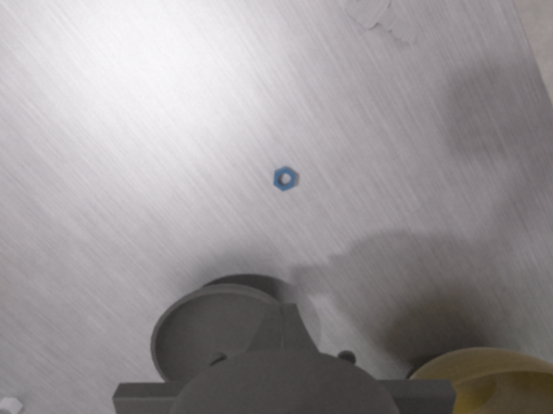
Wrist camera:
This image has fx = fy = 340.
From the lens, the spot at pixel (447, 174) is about 21.1 cm away.
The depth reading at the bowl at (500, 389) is 27.1 cm.
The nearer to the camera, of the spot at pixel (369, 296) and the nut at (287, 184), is the nut at (287, 184).
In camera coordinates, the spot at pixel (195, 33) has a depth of 18.1 cm.
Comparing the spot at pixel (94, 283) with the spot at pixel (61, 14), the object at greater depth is the spot at pixel (94, 283).
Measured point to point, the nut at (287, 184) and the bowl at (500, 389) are 24.4 cm apart.
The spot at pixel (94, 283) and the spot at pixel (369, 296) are 19.6 cm apart.
